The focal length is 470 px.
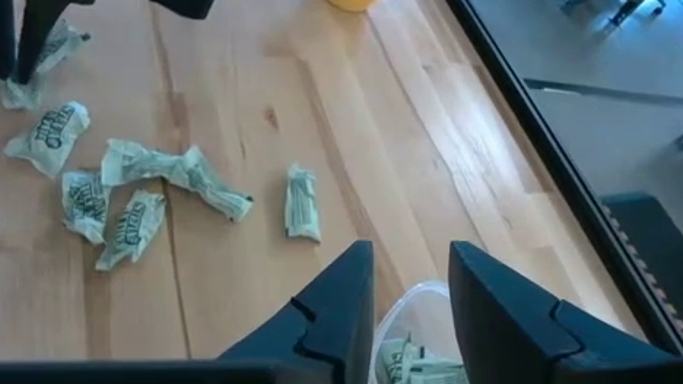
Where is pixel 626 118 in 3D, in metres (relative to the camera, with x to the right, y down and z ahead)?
(1.593, -0.407, 2.528)

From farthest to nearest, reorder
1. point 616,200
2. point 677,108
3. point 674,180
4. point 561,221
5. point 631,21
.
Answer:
point 631,21, point 677,108, point 674,180, point 616,200, point 561,221

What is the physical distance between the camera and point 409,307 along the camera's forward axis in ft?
1.029

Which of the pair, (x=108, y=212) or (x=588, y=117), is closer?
(x=108, y=212)

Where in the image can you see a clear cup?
(416,364)

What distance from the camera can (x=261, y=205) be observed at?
31.8 centimetres

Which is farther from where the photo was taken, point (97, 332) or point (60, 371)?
point (97, 332)

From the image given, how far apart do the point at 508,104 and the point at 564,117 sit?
2028 mm

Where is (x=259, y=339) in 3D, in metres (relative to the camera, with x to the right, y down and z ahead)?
(-0.011, 0.019, 0.063)

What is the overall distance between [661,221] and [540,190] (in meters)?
2.036

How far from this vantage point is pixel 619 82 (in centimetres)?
276.1

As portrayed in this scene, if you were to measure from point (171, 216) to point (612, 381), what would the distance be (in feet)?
0.897

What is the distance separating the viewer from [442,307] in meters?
0.324

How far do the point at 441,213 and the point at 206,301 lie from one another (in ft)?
0.630

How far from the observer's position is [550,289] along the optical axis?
0.373 m

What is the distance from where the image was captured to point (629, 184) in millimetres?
2150

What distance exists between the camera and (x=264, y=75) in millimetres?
389

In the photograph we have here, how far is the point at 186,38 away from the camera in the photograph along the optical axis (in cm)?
37.9
